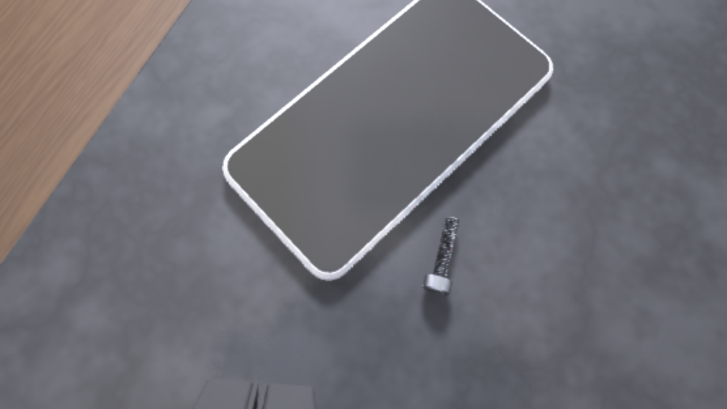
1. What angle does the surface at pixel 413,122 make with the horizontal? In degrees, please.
0
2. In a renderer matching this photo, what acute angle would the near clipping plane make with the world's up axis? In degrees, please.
73
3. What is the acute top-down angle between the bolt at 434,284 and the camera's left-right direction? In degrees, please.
74
